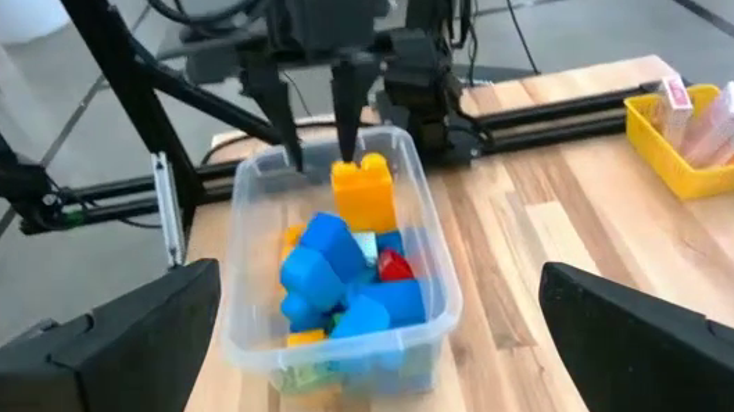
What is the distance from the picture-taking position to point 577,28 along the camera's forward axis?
2665 mm

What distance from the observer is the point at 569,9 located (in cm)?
283.5

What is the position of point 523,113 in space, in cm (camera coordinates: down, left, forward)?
(-14.1, -23.7, 69.8)

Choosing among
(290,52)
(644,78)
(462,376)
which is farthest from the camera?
(644,78)

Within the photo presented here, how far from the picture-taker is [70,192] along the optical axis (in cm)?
68.6

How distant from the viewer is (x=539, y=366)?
1.452ft

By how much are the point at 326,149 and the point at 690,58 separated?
251.6cm

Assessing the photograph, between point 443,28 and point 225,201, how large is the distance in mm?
392

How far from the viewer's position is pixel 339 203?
497 millimetres

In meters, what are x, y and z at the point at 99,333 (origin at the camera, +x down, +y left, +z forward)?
(0.019, 0.040, 0.065)

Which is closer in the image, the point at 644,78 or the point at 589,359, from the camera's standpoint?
the point at 589,359

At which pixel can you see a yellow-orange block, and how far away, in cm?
(365, 193), 49.3 cm

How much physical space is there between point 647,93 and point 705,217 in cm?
22.6

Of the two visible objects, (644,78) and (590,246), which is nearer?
(590,246)

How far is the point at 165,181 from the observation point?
1.949 feet

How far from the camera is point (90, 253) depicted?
1811 mm

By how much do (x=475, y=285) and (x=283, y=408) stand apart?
0.799 ft

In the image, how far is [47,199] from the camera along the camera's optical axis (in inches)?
25.95
